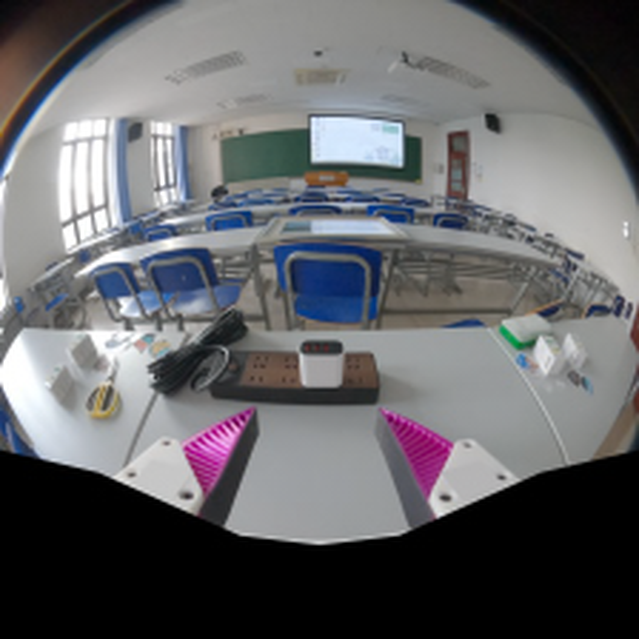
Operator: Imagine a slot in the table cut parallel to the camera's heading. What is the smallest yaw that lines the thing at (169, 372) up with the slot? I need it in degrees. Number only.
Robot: 28
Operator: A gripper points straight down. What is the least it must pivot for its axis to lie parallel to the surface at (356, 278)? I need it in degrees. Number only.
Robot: 10
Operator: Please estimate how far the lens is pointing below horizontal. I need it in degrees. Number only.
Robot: 33
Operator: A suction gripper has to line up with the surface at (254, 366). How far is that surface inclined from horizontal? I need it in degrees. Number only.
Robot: 1
